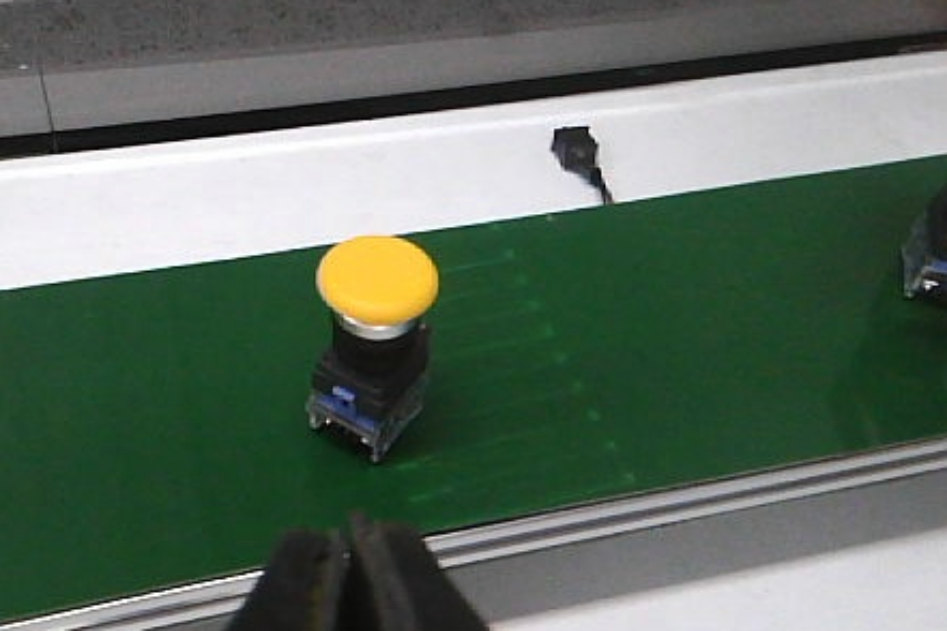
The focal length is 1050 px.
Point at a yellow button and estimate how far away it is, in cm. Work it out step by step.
Pixel: (379, 280)
Edge pixels: (316, 281), (436, 281)
Apparent size = 436 − 316 = 120 px
True size ≈ 3.6 cm
Depth = focal length × true size / apparent size = 1050 × 3.6 / 120 = 31.5 cm
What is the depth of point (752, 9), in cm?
63.8
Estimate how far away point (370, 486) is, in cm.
36.6
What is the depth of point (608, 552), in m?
0.43
